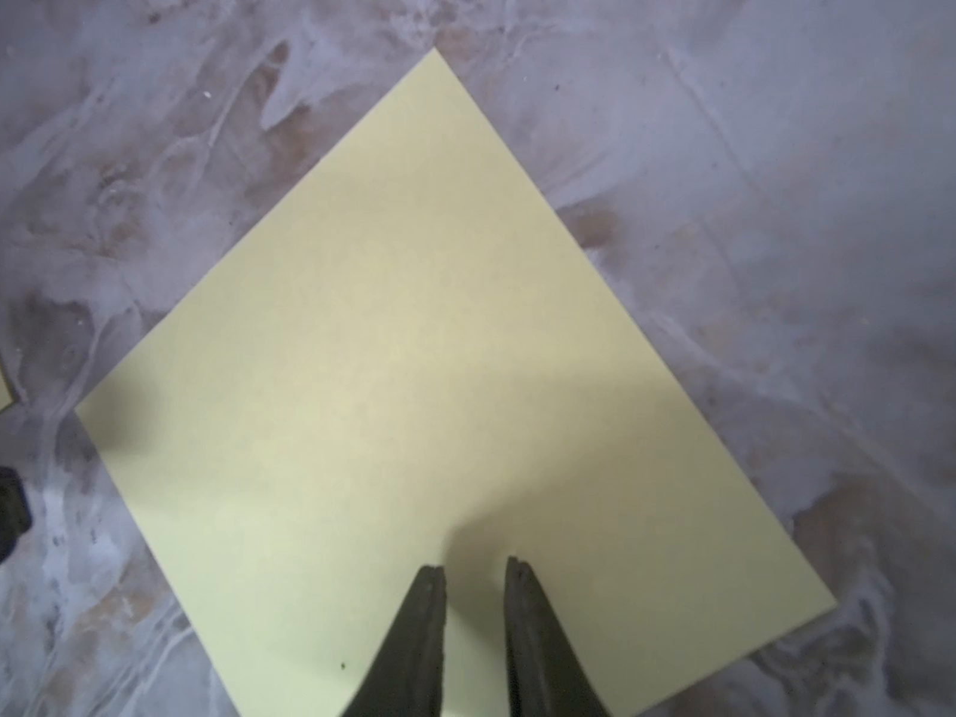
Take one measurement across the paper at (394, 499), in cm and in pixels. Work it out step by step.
Physical span ≈ 14.4 cm
Opposite edges: (200, 639), (635, 326)
Apparent span = sqrt((635 - 200)^2 + (639 - 326)^2) = 536 px
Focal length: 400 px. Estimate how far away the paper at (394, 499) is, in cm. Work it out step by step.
Depth = focal length * physical span / apparent span = 400 * 14.4 / 536 = 10.7 cm
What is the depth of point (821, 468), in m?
0.08
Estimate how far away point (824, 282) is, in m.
0.08
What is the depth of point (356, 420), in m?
0.10
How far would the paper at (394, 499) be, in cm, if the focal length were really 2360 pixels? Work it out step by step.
Depth = focal length * physical span / apparent span = 2360 * 14.4 / 536 = 63.4 cm
